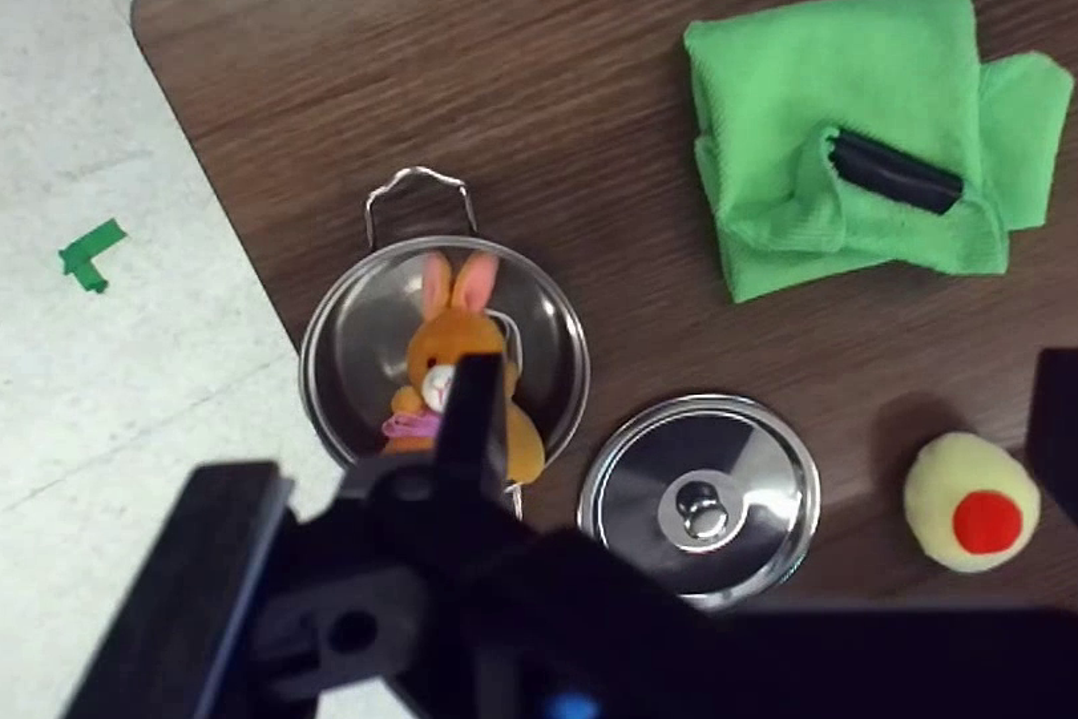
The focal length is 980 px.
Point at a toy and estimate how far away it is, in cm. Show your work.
Pixel: (972, 495)
Opposite edges: (941, 562), (998, 447)
Size in pixels = sqrt((998 - 941)^2 + (562 - 447)^2) = 128 px
Physical size: about 4.8 cm
Distance = focal length * physical size / size in pixels = 980 * 4.8 / 128 = 36.8 cm
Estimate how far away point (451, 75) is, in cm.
33.6
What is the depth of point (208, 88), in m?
0.330
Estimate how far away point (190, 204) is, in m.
0.997
